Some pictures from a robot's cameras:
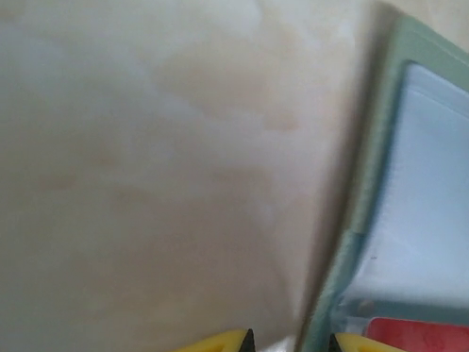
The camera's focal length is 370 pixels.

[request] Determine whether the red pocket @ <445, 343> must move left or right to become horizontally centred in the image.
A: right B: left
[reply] B: left
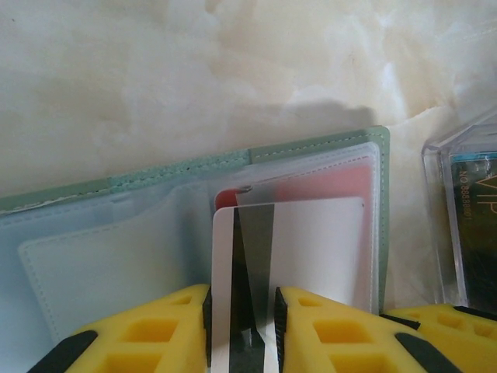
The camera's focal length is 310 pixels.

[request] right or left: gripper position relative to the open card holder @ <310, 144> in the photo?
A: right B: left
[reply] B: left
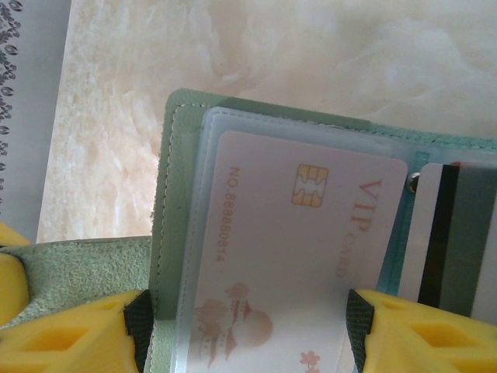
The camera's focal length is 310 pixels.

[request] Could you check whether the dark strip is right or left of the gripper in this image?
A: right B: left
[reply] A: right
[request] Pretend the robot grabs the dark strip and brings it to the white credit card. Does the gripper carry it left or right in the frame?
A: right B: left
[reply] B: left
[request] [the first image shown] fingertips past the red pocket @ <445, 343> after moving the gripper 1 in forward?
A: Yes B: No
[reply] A: Yes
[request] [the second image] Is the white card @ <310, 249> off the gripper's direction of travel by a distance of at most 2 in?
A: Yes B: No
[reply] A: Yes
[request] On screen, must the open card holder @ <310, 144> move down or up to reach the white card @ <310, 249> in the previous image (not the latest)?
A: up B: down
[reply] B: down
